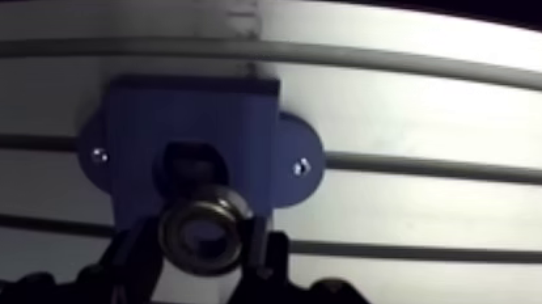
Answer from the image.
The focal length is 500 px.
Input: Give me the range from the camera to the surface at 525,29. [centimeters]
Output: 20.6 cm.
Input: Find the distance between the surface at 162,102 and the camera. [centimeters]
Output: 20.5 cm.
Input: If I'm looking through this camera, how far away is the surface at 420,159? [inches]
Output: 9.4 in.
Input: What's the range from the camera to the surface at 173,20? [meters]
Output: 0.214 m.
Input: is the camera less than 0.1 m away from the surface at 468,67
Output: Nope.
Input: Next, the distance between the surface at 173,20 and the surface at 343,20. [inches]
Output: 2.9 in.
